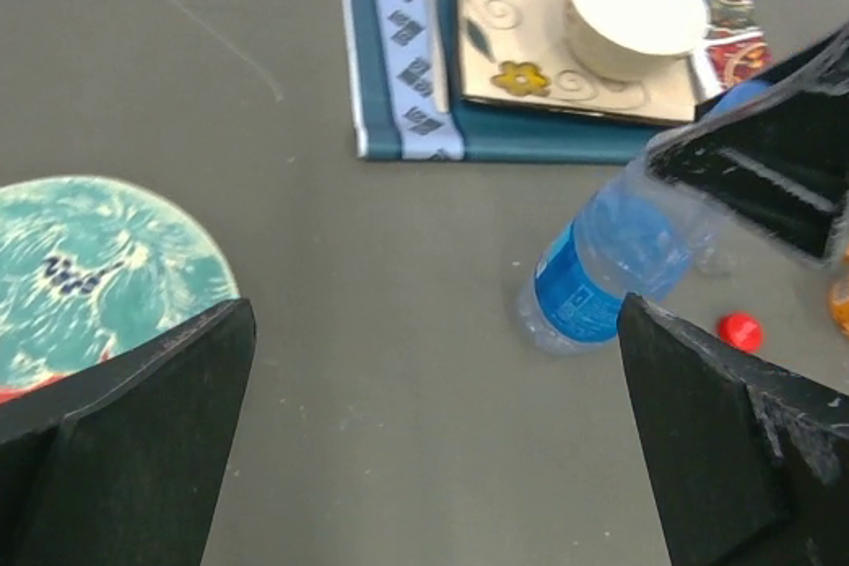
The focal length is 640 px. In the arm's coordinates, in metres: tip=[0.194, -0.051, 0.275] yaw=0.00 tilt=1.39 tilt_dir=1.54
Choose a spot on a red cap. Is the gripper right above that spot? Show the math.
Red cap: pixel (740, 330)
Spot straight below the gripper: (361, 478)
Error right in the image ≈ 0.265 m
Error up in the image ≈ 0.106 m
Image right, in the arm's axes = (cos(yaw), sin(yaw)) = (cos(0.00), sin(0.00)) = (1.000, 0.000)
Image up, in the arm's axes = (-sin(yaw), cos(yaw)) = (0.000, 1.000)
Move = error right × image right + error up × image up = 0.265 × (1.000, 0.000) + 0.106 × (0.000, 1.000) = (0.265, 0.106) m
New position = tip + move = (0.194, -0.051) + (0.265, 0.106) = (0.459, 0.055) m
Length of the move = √(0.265² + 0.106²) = 0.285 m
Lined up (within 0.02 m)? 0.285 ≥ 0.02, so no
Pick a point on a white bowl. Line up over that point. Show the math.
White bowl: pixel (636, 13)
Spot straight below the gripper: (361, 478)
Error right in the image ≈ 0.192 m
Error up in the image ≈ 0.343 m
Image right, in the arm's axes = (cos(yaw), sin(yaw)) = (cos(0.00), sin(0.00)) = (1.000, 0.000)
Image up, in the arm's axes = (-sin(yaw), cos(yaw)) = (0.000, 1.000)
Move = error right × image right + error up × image up = 0.192 × (1.000, 0.000) + 0.343 × (0.000, 1.000) = (0.192, 0.343) m
New position = tip + move = (0.194, -0.051) + (0.192, 0.343) = (0.386, 0.292) m
Length of the move = √(0.192² + 0.343²) = 0.393 m
Lined up before moving (within 0.02 m)? 0.393 ≥ 0.02, so no
